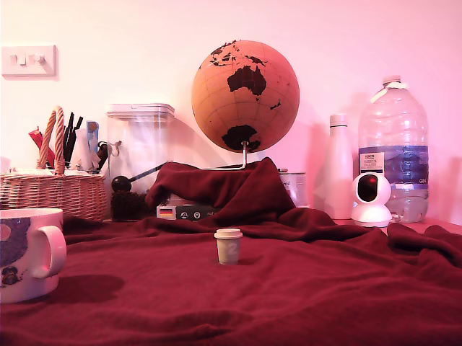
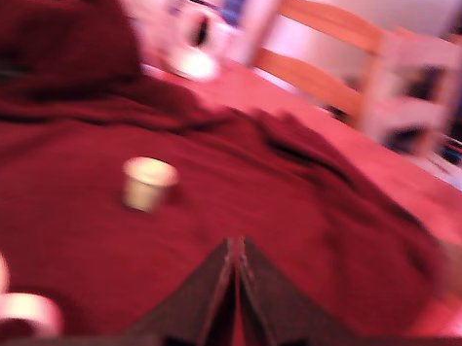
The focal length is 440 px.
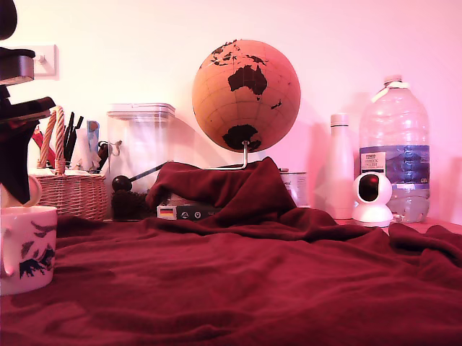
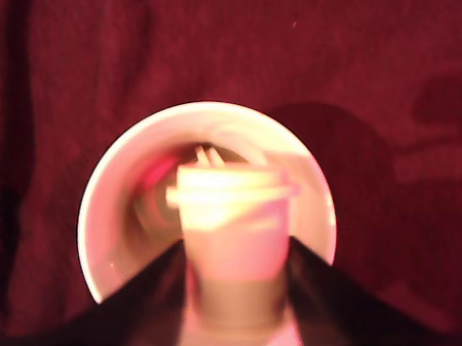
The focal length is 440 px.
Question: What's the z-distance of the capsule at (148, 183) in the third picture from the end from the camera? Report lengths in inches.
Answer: It's 15.1 inches away.

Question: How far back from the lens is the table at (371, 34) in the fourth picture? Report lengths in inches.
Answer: The depth is 9.2 inches.

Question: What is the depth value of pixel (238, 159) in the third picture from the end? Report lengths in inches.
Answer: It's roughly 21.3 inches from the lens.

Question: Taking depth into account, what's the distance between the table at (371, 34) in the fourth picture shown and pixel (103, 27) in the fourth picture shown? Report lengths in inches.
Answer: 5.4 inches or so.

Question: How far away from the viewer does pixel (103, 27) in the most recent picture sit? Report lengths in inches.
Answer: Estimated at 8.5 inches.

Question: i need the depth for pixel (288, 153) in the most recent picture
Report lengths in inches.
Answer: Around 5.5 inches.

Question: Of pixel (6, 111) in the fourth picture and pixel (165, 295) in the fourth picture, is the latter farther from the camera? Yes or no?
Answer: no

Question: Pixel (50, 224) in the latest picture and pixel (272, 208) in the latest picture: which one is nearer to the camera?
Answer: Pixel (272, 208) in the latest picture.

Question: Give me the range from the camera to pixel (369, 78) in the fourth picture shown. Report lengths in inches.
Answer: Around 9.1 inches.

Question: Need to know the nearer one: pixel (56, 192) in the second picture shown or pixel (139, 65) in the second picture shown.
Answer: I'd say pixel (56, 192) in the second picture shown.

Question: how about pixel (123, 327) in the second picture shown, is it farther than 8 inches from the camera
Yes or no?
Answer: yes

